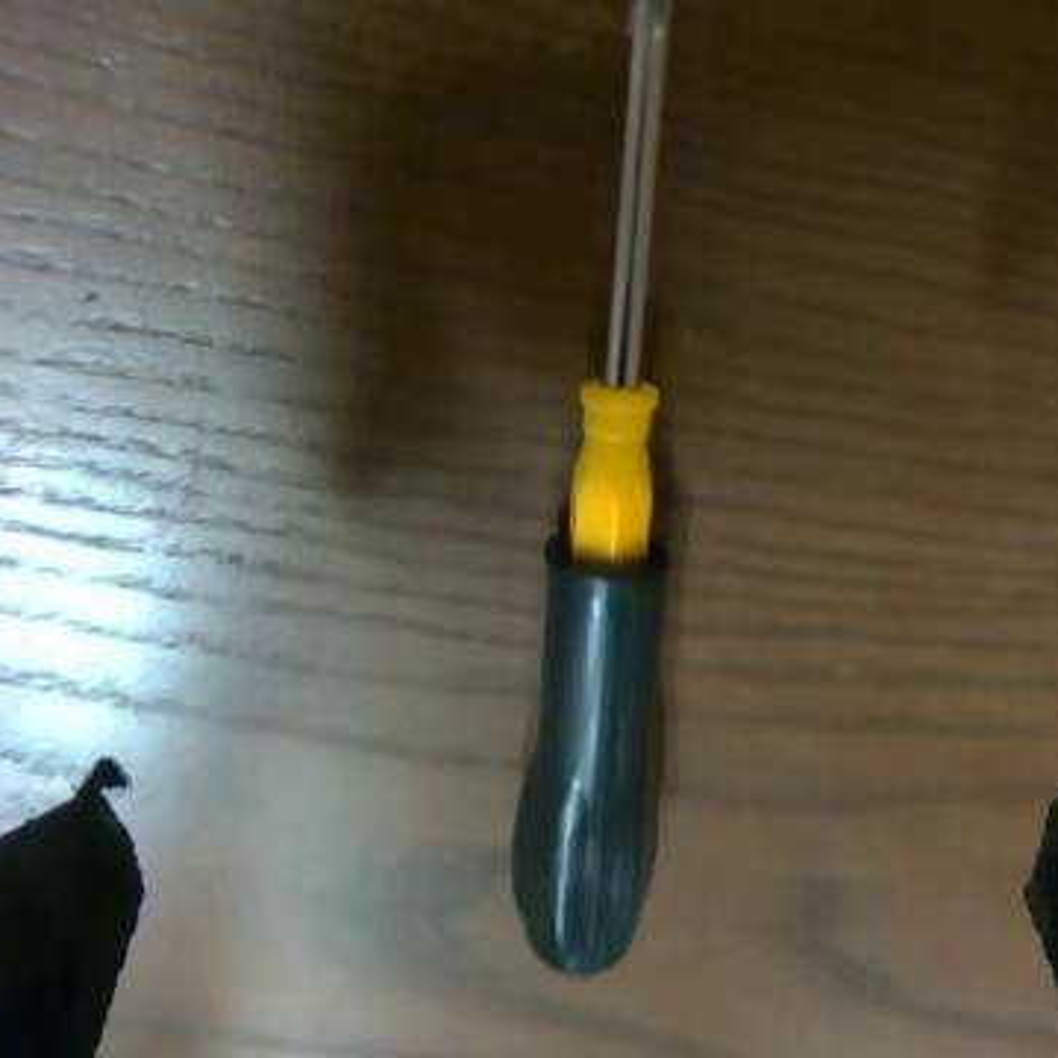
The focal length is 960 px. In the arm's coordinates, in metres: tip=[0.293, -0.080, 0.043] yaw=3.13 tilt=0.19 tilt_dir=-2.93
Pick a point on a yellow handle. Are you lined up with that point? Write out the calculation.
Yellow handle: pixel (615, 501)
Where the gripper would land: (507, 610)
Gap right in the image ≈ 0.014 m
Gap up in the image ≈ 0.022 m
Image right, in the arm's axes = (cos(yaw), sin(yaw)) = (cos(3.13), sin(3.13)) = (-1.000, 0.012)
Image up, in the arm's axes = (-sin(yaw), cos(yaw)) = (-0.012, -1.000)
Move = gap right × image right + gap up × image up = 0.014 × (-1.000, 0.012) + 0.022 × (-0.012, -1.000) = (-0.014, -0.022) m
Goal = tip + move = (0.293, -0.080) + (-0.014, -0.022) = (0.279, -0.102) m
Distance to move = √((-0.014)² + (-0.022)²) = 0.026 m
Lined up (within 0.02 m)? 0.026 ≥ 0.02, so no
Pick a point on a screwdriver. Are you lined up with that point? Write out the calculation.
Screwdriver: pixel (589, 794)
Where the gripper would land: (507, 610)
Gap right in the image ≈ 0.010 m
Gap up in the image ≈ -0.024 m
Image right, in the arm's axes = (cos(yaw), sin(yaw)) = (cos(3.13), sin(3.13)) = (-1.000, 0.012)
Image up, in the arm's axes = (-sin(yaw), cos(yaw)) = (-0.012, -1.000)
Move = gap right × image right + gap up × image up = 0.010 × (-1.000, 0.012) + (-0.024) × (-0.012, -1.000) = (-0.010, 0.024) m
Goal = tip + move = (0.293, -0.080) + (-0.010, 0.024) = (0.283, -0.056) m
Distance to move = √((-0.010)² + 0.024²) = 0.026 m
Lined up (within 0.02 m)? 0.026 ≥ 0.02, so no
